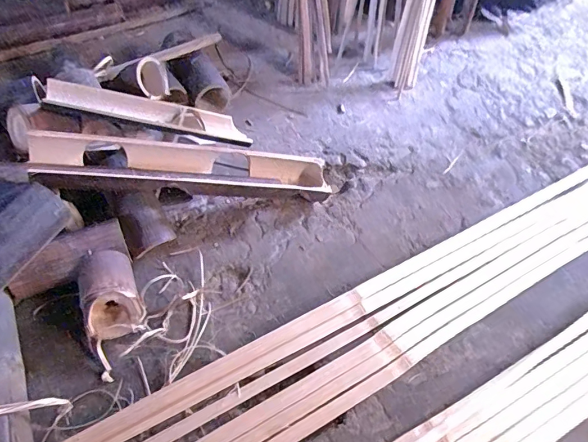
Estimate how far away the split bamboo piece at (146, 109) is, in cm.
74.3
